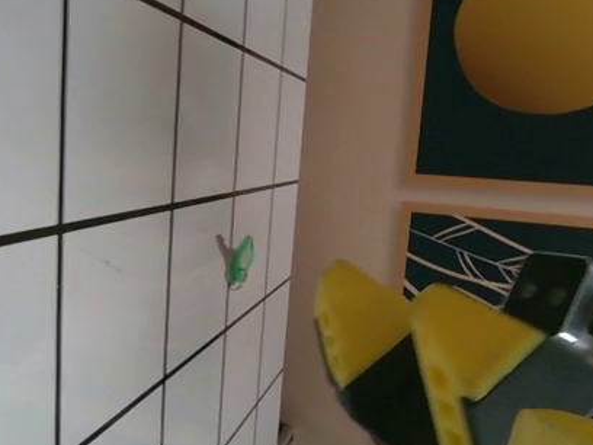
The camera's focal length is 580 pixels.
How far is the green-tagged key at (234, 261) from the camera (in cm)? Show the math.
Physical span: about 3.2 cm
Edge pixels: (234, 246), (234, 288)
Apparent span = 288 - 246 = 42 px
Distance = focal length * physical span / apparent span = 580 * 3.2 / 42 = 44.2 cm
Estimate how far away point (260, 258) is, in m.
0.491
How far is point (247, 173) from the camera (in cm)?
43.2
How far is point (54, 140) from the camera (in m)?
0.214
